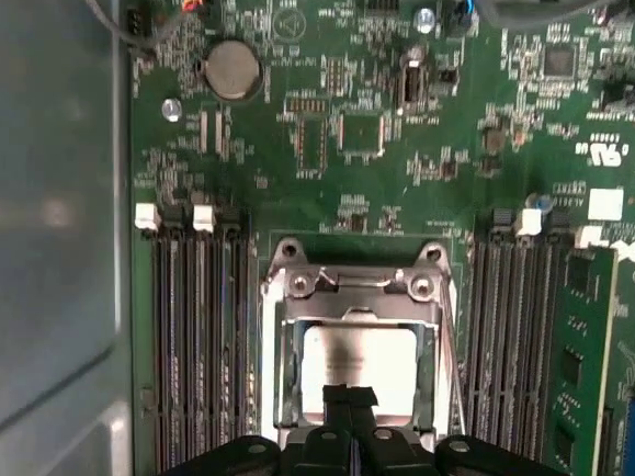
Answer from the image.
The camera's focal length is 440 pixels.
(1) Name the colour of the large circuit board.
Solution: The circuit board is green.
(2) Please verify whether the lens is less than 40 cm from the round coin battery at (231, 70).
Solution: yes
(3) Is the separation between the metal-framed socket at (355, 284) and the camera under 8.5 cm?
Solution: no
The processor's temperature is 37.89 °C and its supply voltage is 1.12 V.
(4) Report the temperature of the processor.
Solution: 37.89 °C
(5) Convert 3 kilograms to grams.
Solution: 3000 grams
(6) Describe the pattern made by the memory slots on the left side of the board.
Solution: They form a row of long, parallel stripes.
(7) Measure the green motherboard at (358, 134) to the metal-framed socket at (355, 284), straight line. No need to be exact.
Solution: 6 cm
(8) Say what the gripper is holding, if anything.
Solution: The gripper doesn't appear to be holding anything.
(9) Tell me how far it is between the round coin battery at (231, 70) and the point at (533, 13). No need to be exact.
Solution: 11 cm
